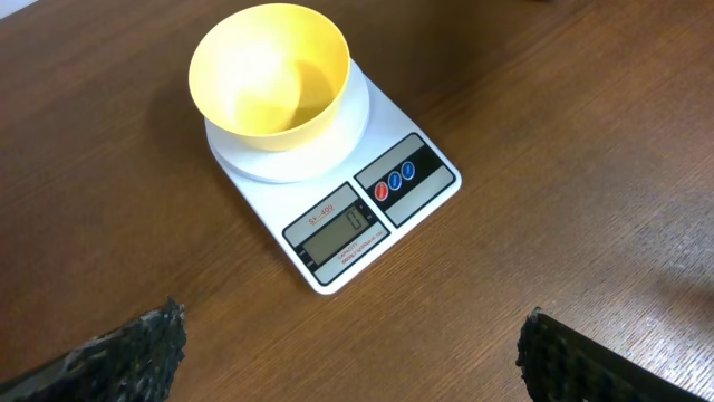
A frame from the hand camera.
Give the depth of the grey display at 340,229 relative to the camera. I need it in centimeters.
28.9 centimeters
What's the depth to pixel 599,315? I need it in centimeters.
27.6 centimeters
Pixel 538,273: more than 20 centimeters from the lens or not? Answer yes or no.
yes
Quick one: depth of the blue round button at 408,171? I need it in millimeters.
303 millimeters
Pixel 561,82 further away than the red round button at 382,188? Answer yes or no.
yes
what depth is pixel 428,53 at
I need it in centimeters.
37.0 centimeters
